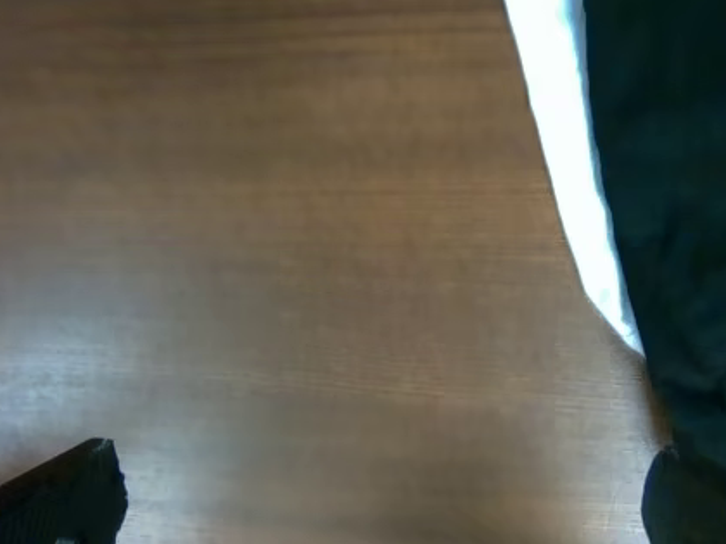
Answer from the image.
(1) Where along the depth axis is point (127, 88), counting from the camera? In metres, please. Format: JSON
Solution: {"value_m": 0.312}
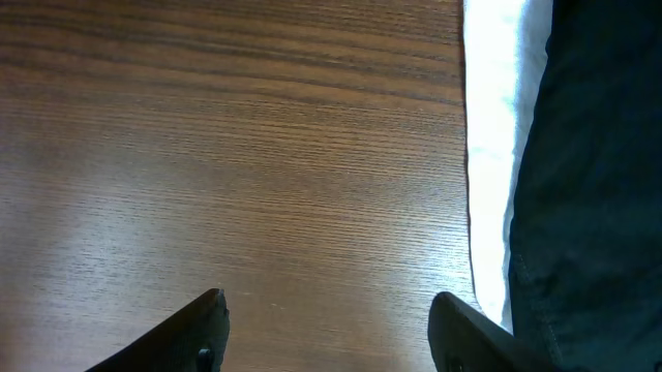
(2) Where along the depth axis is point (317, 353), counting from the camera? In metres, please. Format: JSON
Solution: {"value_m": 0.244}
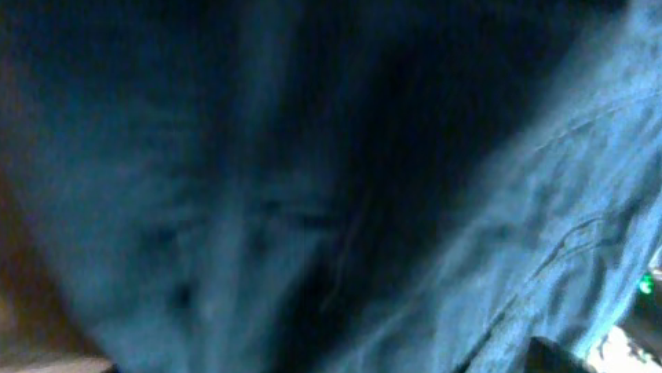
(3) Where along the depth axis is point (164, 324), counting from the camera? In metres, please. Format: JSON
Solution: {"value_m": 0.088}
